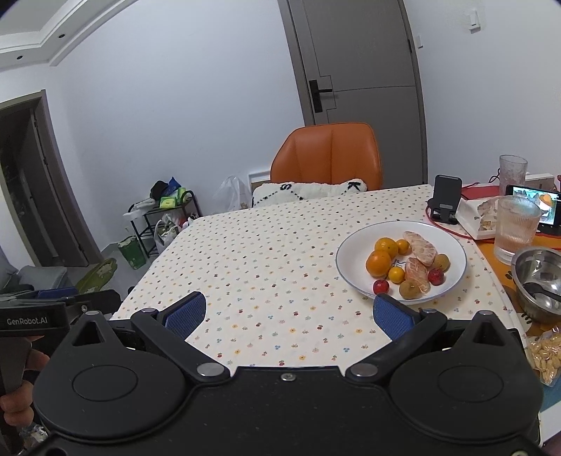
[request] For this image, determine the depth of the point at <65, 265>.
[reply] Looks like 245.1 cm.
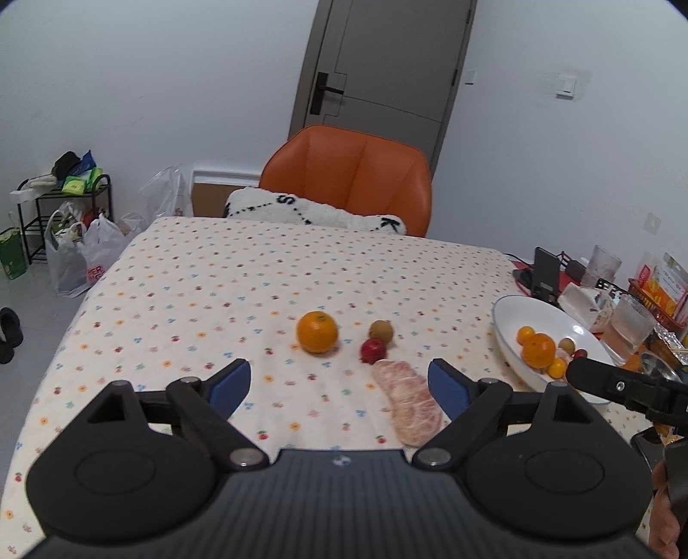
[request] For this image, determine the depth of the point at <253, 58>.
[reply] Looks like 126.2 cm.
